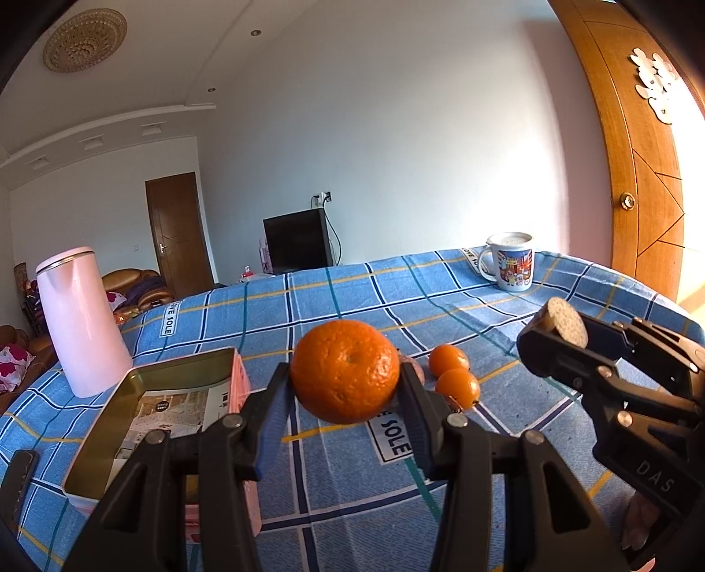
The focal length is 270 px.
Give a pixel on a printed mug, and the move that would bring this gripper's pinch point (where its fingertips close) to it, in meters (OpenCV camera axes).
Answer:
[511,262], offset (0.298, -0.104, 0.282)

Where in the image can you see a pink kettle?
(82, 324)

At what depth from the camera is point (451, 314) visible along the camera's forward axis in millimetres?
377

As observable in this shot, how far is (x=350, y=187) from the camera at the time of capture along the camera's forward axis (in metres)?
1.612

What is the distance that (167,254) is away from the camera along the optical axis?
11.655 ft

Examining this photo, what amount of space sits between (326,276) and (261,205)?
2291 mm

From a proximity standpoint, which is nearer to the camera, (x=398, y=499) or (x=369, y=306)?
(x=398, y=499)

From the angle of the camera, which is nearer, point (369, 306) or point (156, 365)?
point (156, 365)

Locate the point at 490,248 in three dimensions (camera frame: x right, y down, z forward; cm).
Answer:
(27.4, -9.9, 44.8)

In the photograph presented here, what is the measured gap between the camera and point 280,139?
1933 millimetres

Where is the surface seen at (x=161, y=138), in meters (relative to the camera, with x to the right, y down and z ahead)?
(-2.941, -2.605, 2.974)

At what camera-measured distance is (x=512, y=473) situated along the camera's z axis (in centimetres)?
5.8

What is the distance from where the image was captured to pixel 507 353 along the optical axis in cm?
25.6

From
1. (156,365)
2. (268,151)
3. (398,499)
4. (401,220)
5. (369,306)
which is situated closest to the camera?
(398,499)

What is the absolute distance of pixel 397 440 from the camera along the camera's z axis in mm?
184

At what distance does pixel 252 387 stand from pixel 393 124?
1480 mm

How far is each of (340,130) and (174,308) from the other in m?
1.564

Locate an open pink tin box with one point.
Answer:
(176, 396)

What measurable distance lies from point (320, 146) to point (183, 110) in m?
2.580

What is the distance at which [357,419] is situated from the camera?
0.324ft
